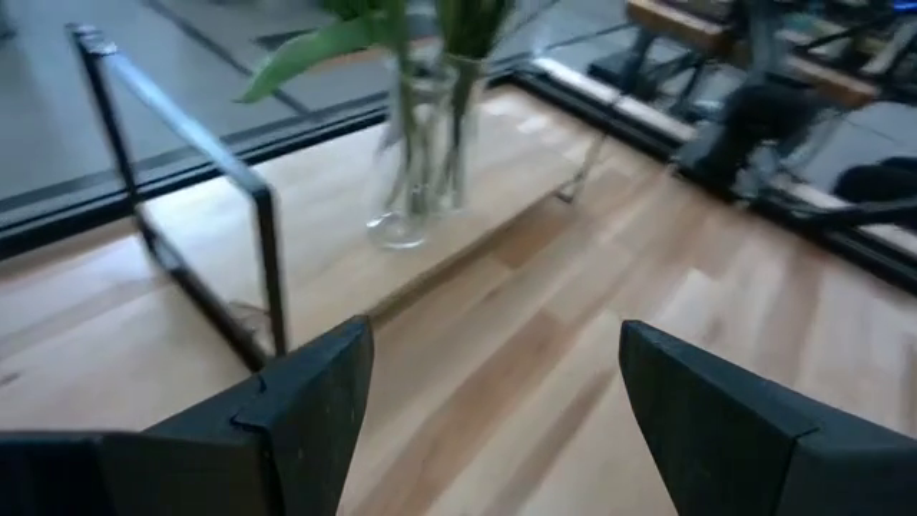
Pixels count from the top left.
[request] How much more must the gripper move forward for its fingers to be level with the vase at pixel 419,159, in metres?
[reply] 0.266
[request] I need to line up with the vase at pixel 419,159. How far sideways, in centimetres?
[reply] 4.4 left
